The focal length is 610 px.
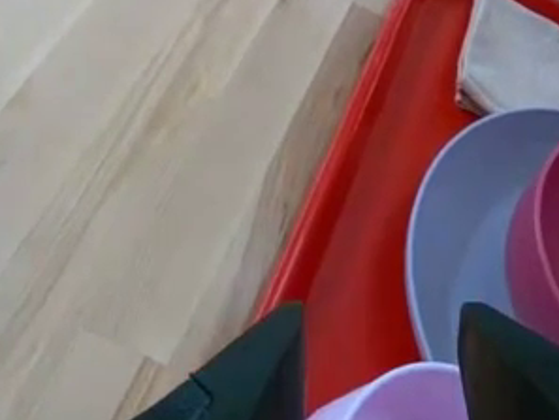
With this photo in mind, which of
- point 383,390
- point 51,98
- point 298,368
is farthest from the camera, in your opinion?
point 51,98

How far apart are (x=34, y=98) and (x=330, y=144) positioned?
0.543 feet

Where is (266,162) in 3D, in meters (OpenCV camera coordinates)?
(-0.007, -0.027, 0.356)

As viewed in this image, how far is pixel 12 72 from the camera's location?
13.38 inches

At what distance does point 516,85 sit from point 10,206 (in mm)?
331

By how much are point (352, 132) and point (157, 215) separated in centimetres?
12.2

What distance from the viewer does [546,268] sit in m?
0.264

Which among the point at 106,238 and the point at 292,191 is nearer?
the point at 106,238

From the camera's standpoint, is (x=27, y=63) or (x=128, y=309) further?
(x=27, y=63)

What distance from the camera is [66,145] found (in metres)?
0.330

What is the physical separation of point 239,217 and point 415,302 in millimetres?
105

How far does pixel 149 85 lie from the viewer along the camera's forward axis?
1.174 ft

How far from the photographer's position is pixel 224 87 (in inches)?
14.58

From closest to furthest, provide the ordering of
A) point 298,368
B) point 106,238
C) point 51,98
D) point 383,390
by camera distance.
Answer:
1. point 298,368
2. point 383,390
3. point 106,238
4. point 51,98

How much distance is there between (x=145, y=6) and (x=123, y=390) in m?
0.227

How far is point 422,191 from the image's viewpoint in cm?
33.4

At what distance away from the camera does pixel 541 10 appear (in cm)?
45.7

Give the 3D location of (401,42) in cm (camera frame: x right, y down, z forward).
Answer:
(8.3, -11.3, 40.8)

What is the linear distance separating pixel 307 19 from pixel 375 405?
270 mm

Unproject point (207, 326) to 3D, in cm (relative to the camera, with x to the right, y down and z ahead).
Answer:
(-3.5, 5.9, 30.8)

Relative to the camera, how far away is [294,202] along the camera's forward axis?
350 mm

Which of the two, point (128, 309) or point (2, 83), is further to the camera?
point (2, 83)

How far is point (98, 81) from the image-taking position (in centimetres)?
35.0
